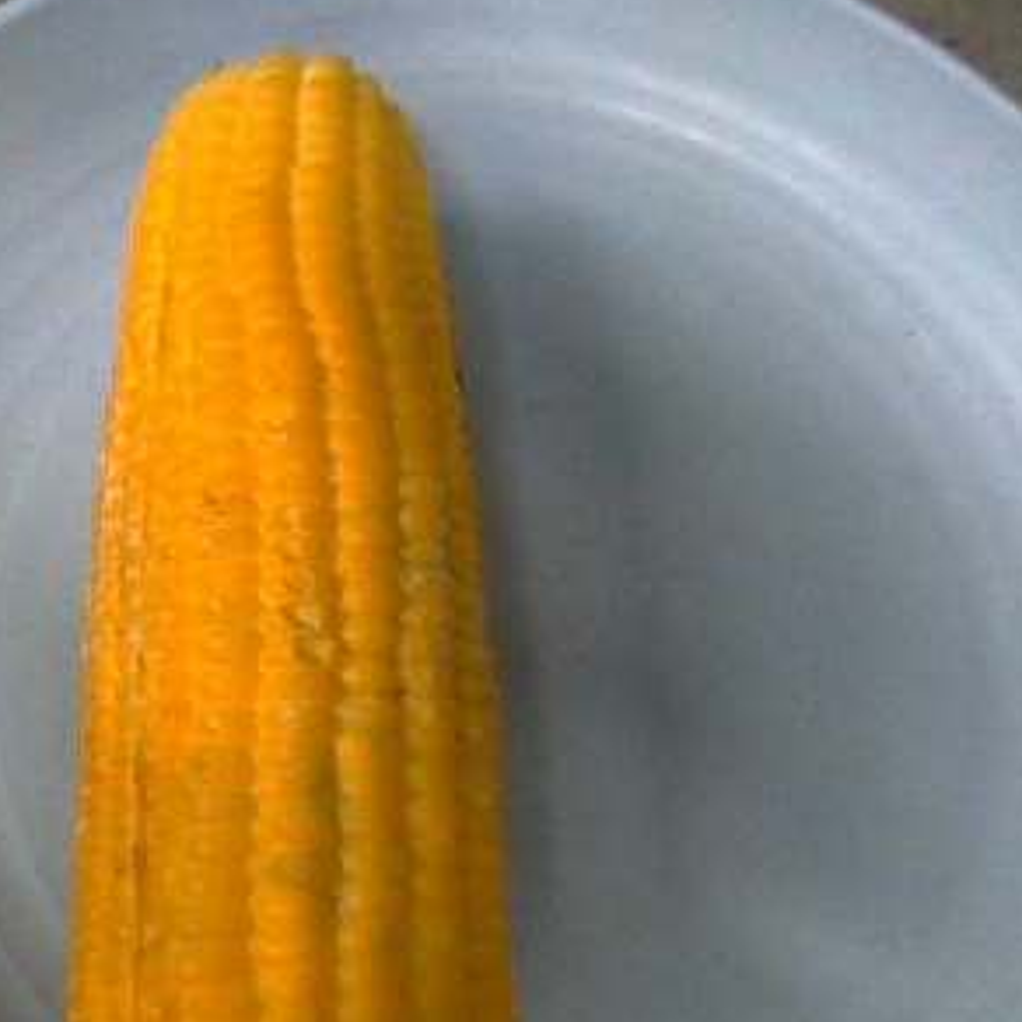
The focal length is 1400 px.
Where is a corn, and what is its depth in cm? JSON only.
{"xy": [292, 978], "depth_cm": 14.2}
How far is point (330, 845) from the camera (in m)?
0.14
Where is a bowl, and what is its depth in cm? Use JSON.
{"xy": [911, 638], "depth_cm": 21.0}
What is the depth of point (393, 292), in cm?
17.2
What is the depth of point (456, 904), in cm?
15.0
